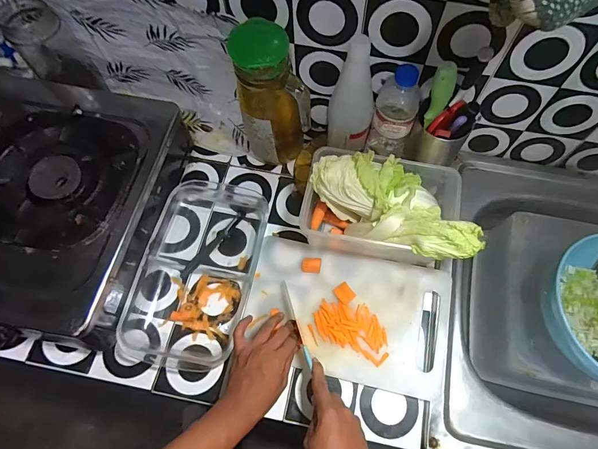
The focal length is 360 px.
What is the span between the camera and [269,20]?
1.693ft

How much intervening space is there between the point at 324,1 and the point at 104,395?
51.34 inches

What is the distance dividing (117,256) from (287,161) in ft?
1.070

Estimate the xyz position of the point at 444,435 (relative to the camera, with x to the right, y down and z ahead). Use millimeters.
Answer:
(203, 293, 493)

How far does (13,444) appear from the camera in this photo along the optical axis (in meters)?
1.202

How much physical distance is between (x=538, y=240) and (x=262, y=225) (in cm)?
45.7

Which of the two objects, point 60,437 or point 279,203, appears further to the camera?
point 60,437

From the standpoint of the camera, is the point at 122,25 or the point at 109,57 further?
the point at 109,57

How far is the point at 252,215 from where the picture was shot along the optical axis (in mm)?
640

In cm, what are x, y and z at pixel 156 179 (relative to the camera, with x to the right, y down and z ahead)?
(-21.8, -7.0, 57.3)

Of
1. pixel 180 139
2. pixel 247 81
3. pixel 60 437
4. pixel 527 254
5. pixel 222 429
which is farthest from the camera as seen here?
pixel 60 437

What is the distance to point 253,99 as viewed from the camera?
0.545 m

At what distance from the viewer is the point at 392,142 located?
656 mm

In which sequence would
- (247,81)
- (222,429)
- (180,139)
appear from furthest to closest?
(180,139), (247,81), (222,429)

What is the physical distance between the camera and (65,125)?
56.2 cm

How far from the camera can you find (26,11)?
0.581 meters

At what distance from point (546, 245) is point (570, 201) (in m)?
0.129

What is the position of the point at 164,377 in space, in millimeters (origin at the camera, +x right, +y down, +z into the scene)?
(-200, 229, 559)

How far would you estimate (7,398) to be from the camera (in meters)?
1.223

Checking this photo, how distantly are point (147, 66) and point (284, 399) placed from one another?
0.607 metres

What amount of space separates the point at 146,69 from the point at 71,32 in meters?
0.115

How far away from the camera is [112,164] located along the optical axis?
560 mm

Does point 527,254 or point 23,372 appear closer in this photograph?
point 527,254
